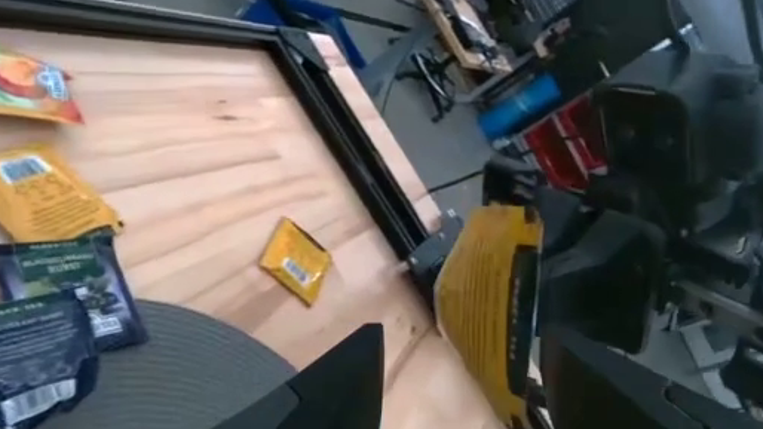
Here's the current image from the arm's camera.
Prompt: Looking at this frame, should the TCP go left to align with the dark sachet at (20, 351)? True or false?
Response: true

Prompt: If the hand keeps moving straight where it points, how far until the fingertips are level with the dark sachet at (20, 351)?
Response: The dark sachet at (20, 351) is 11.7 centimeters ahead.

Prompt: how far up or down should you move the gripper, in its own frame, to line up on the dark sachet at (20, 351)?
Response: Shift 7.0 centimeters down.

